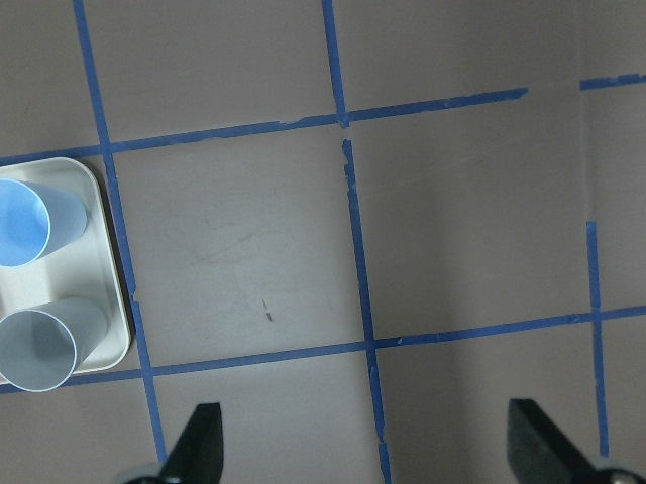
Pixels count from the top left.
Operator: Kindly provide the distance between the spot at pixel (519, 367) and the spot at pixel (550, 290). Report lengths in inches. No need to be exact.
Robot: 4 in.
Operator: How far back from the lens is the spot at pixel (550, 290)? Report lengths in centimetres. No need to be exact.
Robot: 49 cm.
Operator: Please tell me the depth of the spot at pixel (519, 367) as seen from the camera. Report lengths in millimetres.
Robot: 505 mm.
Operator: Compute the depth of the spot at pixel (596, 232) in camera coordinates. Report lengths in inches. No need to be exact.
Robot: 19 in.
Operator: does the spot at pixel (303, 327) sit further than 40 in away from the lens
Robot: No.
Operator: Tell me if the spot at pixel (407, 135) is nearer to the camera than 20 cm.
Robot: No.
